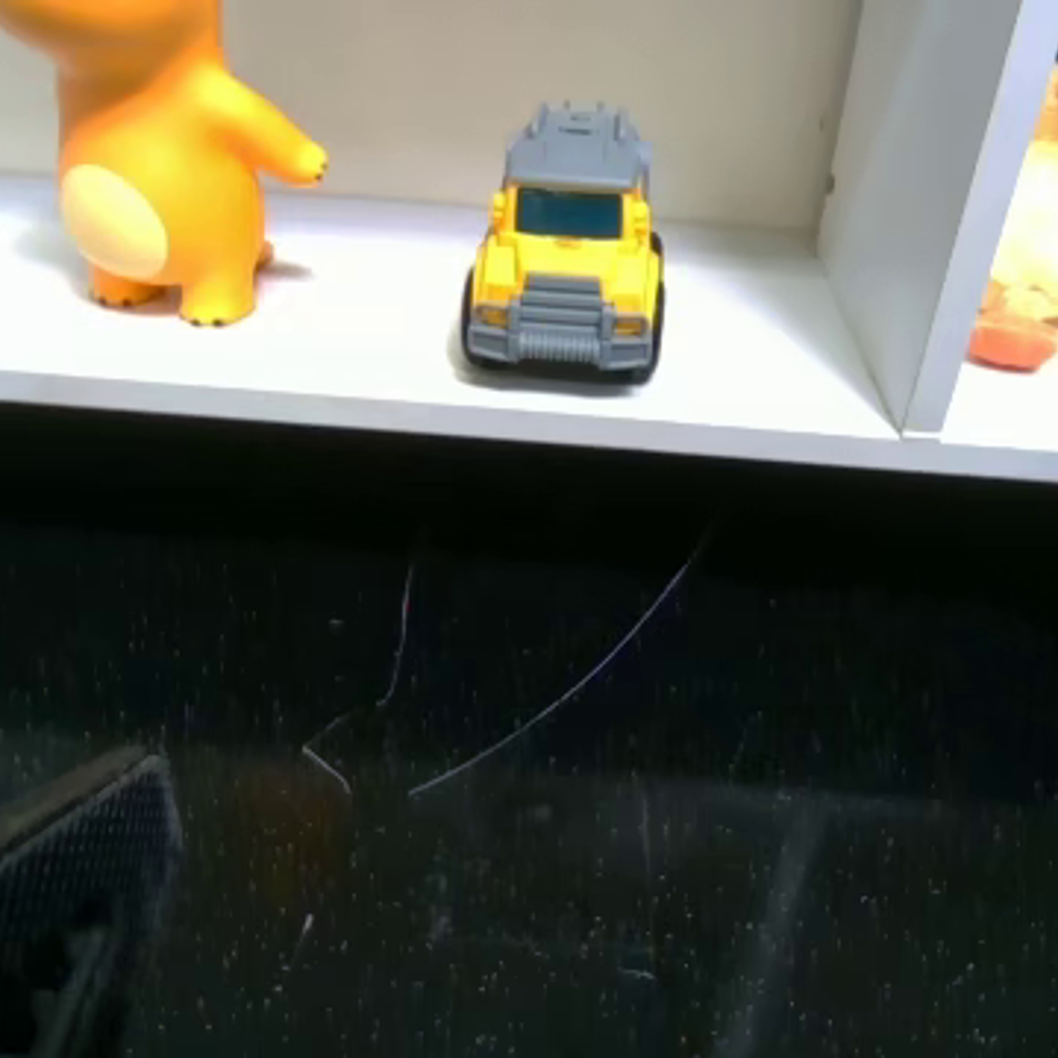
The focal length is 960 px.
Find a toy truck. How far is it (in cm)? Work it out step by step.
Position in the image: (565, 295)
Edge pixels: (491, 232), (663, 249)
Apparent span = sqrt((663 - 491)^2 + (249 - 232)^2) = 173 px
Physical span ≈ 5.2 cm
Distance = focal length * physical span / apparent span = 960 * 5.2 / 173 = 28.9 cm
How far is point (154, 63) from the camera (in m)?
0.284
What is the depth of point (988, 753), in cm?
31.2
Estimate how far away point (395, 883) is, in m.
0.259
